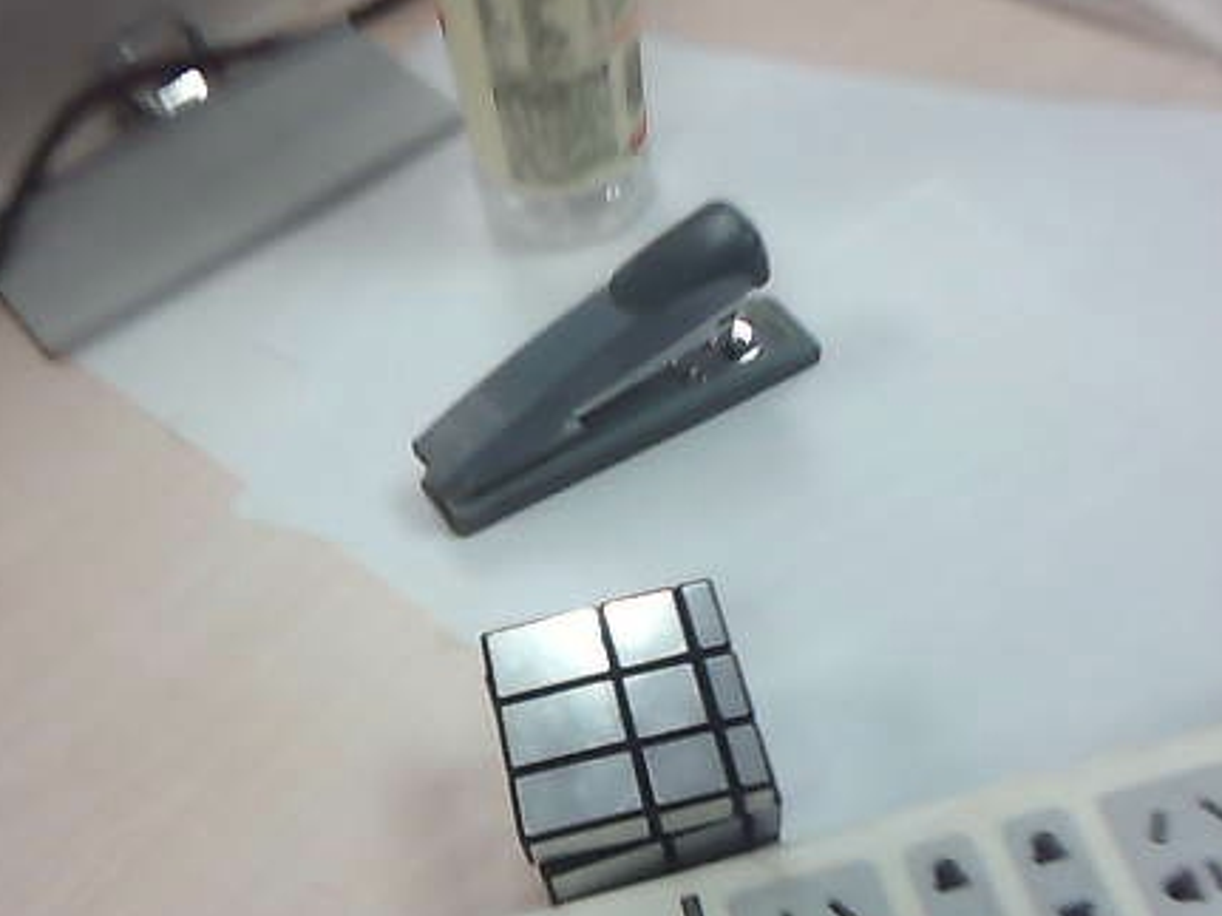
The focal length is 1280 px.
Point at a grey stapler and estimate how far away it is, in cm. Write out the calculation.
Position in the image: (676, 338)
Edges: (421, 460), (763, 282)
Size in the image = √((763 - 421)² + (460 - 282)²) = 386 px
True size ≈ 11.6 cm
Depth = focal length · true size / size in the image = 1280 · 11.6 / 386 = 38.5 cm
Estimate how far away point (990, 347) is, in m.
0.419
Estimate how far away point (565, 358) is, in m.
0.376
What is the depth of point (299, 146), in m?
0.501
